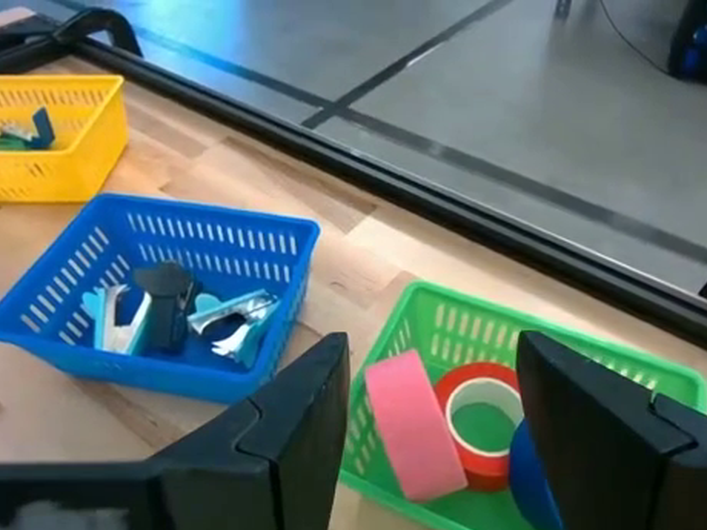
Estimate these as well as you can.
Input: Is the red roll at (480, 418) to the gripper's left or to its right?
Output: right
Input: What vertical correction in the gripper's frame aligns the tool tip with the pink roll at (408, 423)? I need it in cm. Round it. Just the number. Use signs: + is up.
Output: -6
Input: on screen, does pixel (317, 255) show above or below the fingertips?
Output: above
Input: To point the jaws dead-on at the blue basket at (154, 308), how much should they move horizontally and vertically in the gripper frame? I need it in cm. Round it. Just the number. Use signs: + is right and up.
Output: [-15, -7]
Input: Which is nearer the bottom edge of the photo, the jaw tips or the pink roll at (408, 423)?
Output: the pink roll at (408, 423)
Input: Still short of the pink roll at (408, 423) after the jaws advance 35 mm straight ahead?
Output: yep
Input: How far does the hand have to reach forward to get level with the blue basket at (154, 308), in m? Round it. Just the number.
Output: 0.17
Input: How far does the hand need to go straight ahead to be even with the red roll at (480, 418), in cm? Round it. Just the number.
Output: 13
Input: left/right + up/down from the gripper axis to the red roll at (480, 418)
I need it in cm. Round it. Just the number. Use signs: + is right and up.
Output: [3, -11]
